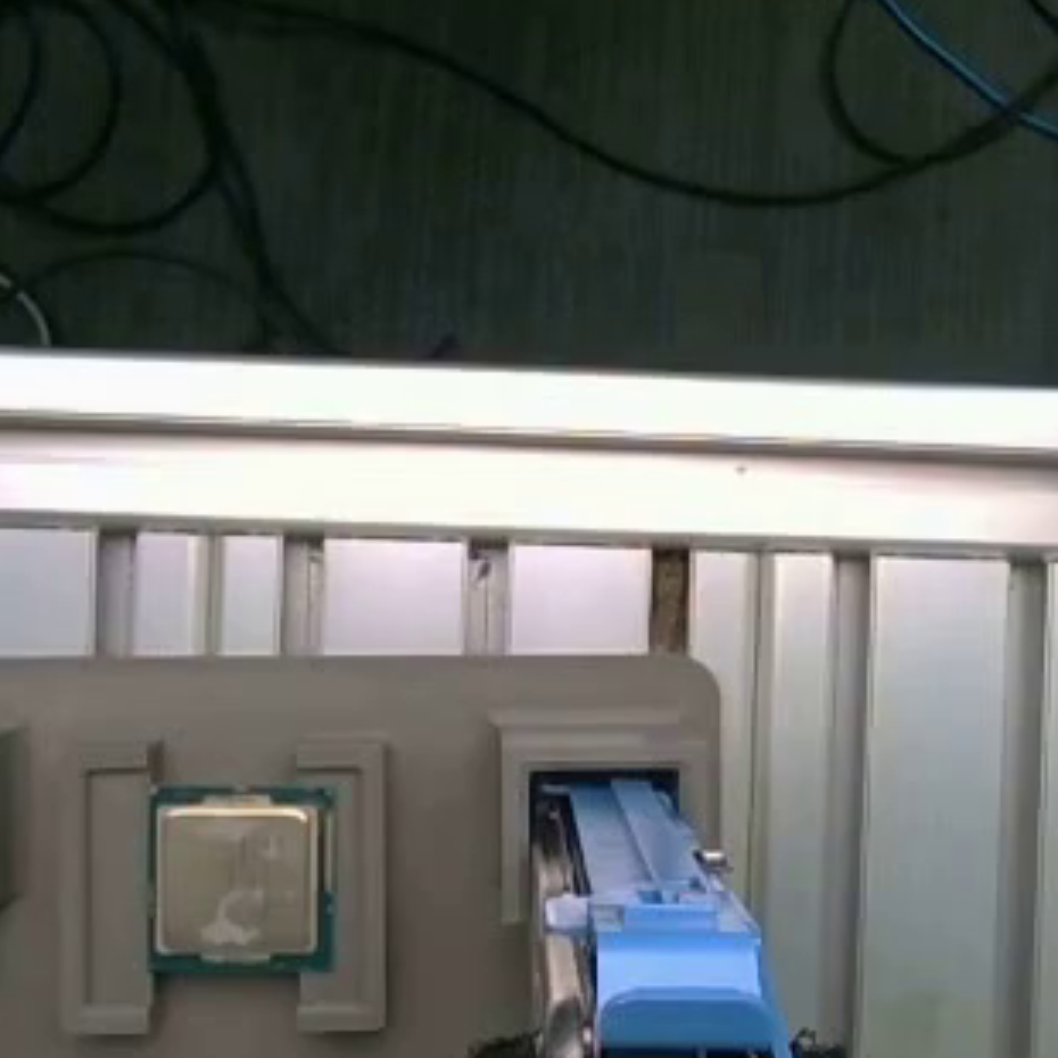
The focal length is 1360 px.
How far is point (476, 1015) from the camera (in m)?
0.283
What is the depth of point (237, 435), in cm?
29.1
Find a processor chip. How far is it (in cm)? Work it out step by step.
Location: (240, 885)
Edge pixels: (240, 790), (240, 967)
Apparent span = 967 − 790 = 177 px
Real span ≈ 3.6 cm
Depth = focal length × real span / apparent span = 1360 × 3.6 / 177 = 27.7 cm
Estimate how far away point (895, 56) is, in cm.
113.6
